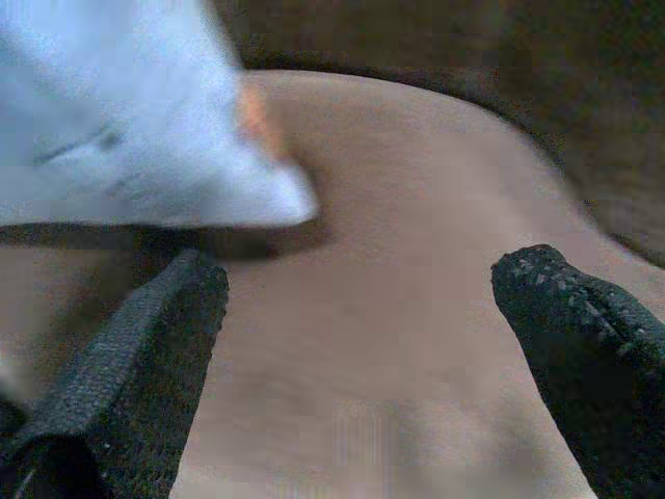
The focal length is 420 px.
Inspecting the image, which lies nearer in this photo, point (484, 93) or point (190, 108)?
point (190, 108)

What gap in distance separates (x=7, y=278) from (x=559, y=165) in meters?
0.531

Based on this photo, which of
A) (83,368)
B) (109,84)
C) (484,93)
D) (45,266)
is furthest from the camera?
(484,93)

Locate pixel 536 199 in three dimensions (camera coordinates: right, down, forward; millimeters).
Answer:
(197, -43, 411)

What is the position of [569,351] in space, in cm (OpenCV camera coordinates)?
(4.2, 2.0, 7.6)

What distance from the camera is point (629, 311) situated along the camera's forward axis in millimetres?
67

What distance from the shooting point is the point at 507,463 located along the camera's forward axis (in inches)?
9.89

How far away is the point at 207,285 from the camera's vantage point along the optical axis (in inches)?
3.62

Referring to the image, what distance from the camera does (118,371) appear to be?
61 millimetres

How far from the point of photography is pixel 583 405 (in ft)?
0.241

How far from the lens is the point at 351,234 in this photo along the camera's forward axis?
0.354m

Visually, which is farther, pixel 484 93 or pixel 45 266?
pixel 484 93

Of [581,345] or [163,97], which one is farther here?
[163,97]

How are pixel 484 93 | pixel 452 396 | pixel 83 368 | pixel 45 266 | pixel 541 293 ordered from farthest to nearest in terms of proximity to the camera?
1. pixel 484 93
2. pixel 45 266
3. pixel 452 396
4. pixel 541 293
5. pixel 83 368

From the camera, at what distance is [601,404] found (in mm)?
69

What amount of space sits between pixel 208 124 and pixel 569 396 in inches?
8.62

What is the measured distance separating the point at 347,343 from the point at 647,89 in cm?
31.3

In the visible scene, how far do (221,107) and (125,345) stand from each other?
20.1 centimetres

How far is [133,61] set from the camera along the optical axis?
20.8 cm

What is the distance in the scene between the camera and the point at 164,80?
0.218 meters

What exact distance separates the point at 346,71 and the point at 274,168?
13.21 inches

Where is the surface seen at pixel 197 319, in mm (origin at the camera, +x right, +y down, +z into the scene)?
(-28, 16, 85)

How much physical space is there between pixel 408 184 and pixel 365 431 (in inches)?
9.06
